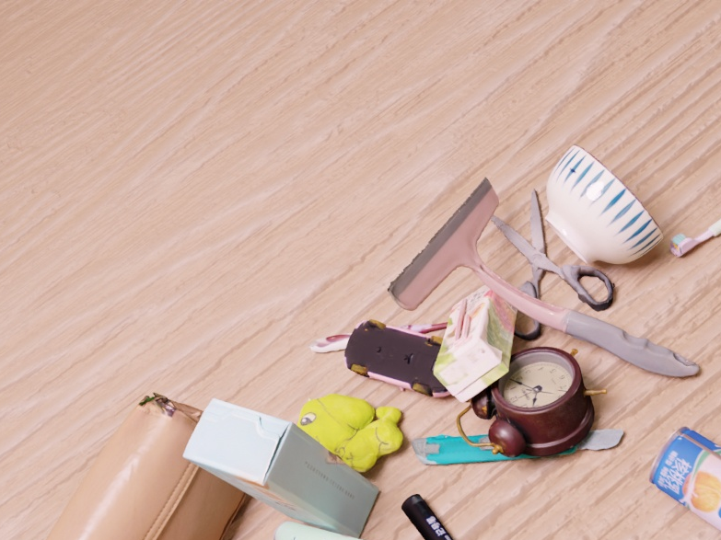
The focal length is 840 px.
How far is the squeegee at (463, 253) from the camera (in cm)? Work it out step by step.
Edges: (480, 182), (698, 374)
Actual size parallel to the image plane ≈ 24.8 cm
Apparent size = √((698 − 480)² + (374 − 182)²) = 290 px
Depth = focal length × actual size / apparent size = 840 × 24.8 / 290 = 71.8 cm
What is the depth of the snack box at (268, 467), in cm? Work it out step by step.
Edges: (199, 419), (370, 513)
Actual size parallel to the image plane ≈ 15.5 cm
Apparent size = √((370 − 199)² + (513 − 419)²) = 195 px
Depth = focal length × actual size / apparent size = 840 × 15.5 / 195 = 66.8 cm
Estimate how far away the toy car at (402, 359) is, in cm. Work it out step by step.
Edges: (345, 363), (448, 392)
Actual size parallel to the image plane ≈ 9.8 cm
Apparent size = √((448 − 345)² + (392 − 363)²) = 107 px
Depth = focal length × actual size / apparent size = 840 × 9.8 / 107 = 76.9 cm
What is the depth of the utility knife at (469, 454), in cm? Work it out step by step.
Edges: (413, 451), (619, 443)
Actual size parallel to the image plane ≈ 17.5 cm
Apparent size = √((619 − 413)² + (451 − 443)²) = 206 px
Depth = focal length × actual size / apparent size = 840 × 17.5 / 206 = 71.4 cm
